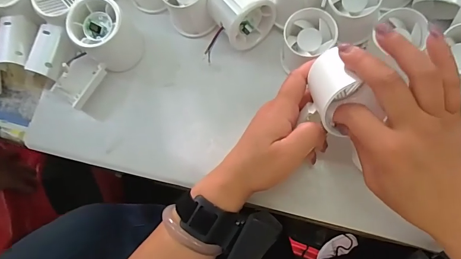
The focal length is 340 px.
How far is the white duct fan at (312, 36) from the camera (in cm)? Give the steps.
Endpoints: (280, 58), (337, 25)
True span ≈ 6.7 cm
Span in the image = √((337 - 280)² + (58 - 25)²) = 66 px
Distance from the camera = focal length · true span / span in the image = 340 · 6.7 / 66 = 34.5 cm
